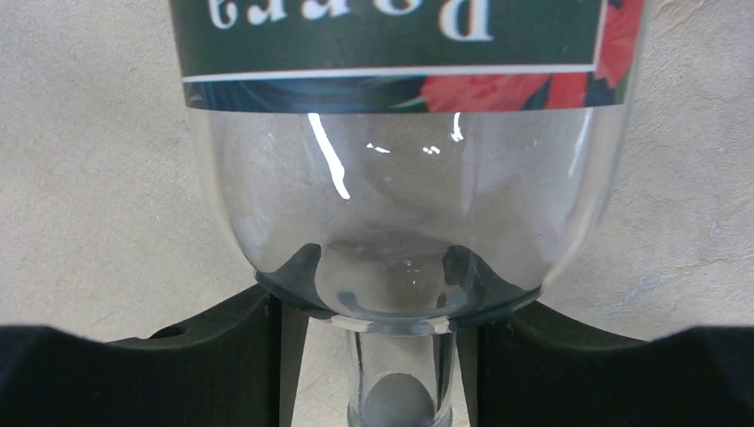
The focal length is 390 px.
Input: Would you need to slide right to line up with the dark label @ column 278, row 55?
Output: Nope.
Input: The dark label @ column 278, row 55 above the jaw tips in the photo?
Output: Yep.
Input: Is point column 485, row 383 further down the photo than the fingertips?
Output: Yep.
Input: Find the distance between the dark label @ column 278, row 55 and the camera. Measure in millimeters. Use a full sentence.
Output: The camera depth at the dark label @ column 278, row 55 is 69 millimetres.
